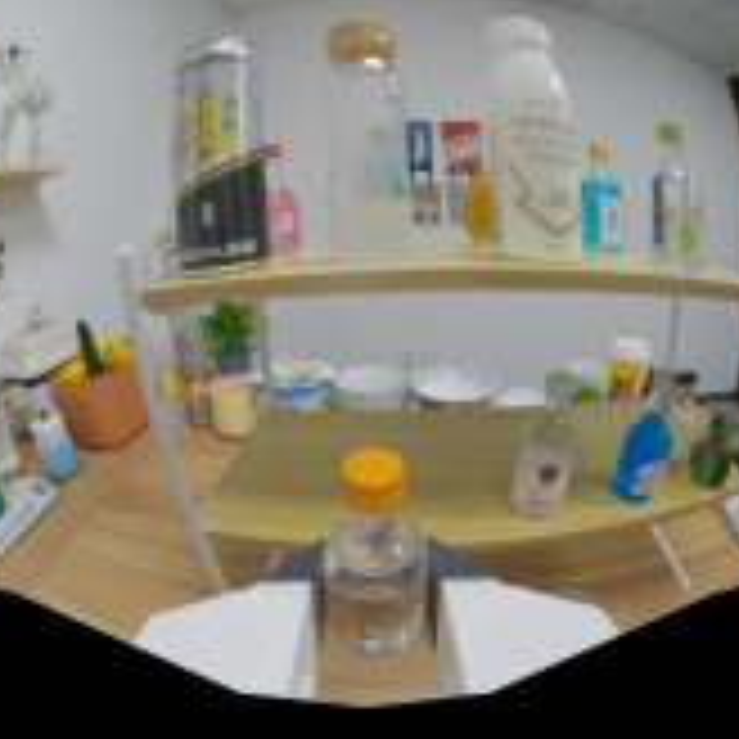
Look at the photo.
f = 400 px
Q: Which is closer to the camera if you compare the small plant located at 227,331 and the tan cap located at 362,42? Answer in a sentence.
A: The tan cap sits closer.
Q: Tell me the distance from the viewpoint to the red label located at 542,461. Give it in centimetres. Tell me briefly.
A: Somewhere near 22.5cm.
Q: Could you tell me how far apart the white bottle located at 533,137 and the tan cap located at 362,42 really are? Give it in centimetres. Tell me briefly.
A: Close to 10.3cm.
